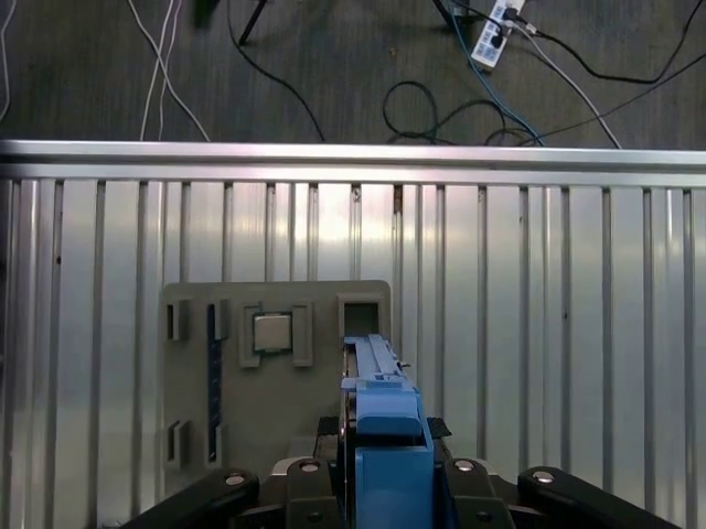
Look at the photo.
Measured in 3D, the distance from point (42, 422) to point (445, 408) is 375 millimetres.
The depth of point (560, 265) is 415 millimetres.
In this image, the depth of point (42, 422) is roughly 402 millimetres.
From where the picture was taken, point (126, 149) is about 409 millimetres away.
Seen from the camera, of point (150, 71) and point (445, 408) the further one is point (150, 71).
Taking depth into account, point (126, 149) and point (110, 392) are 228 millimetres apart.
